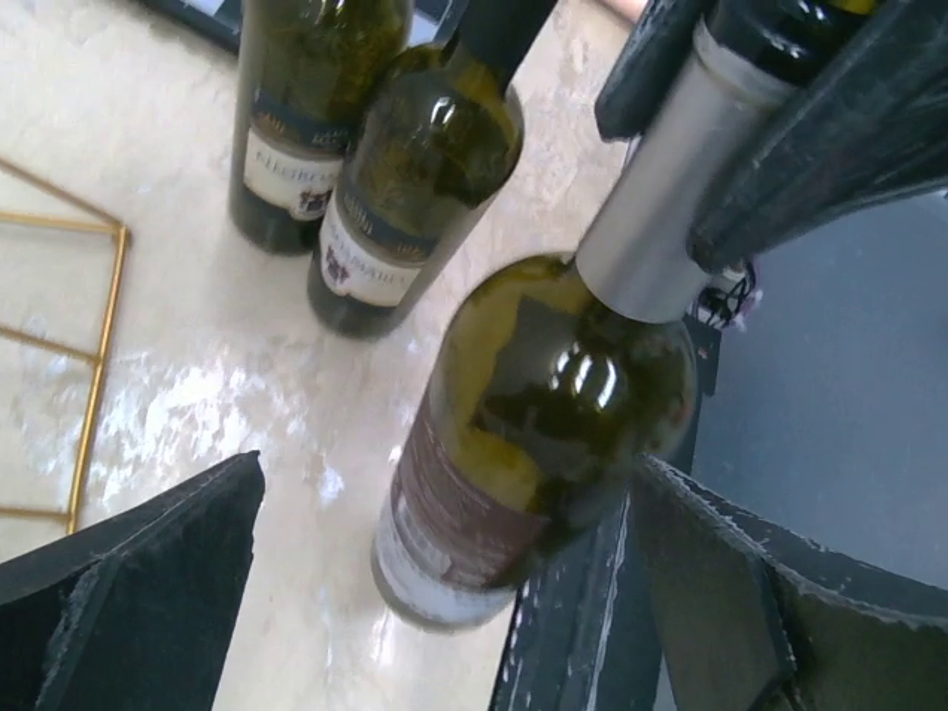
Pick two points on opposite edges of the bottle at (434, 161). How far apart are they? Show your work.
Actual span ≈ 6.5 cm
Endpoints: (361, 130), (498, 188)
Span in the image = sqrt((498 - 361)^2 + (188 - 130)^2) = 149 px
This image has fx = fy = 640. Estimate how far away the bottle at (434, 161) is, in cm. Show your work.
Distance = focal length * actual span / span in the image = 640 * 6.5 / 149 = 27.9 cm
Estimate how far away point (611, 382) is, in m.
0.150
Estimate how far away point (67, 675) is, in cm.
7.6
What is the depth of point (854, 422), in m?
0.585
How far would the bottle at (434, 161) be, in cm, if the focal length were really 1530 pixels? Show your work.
Distance = focal length * actual span / span in the image = 1530 * 6.5 / 149 = 66.7 cm
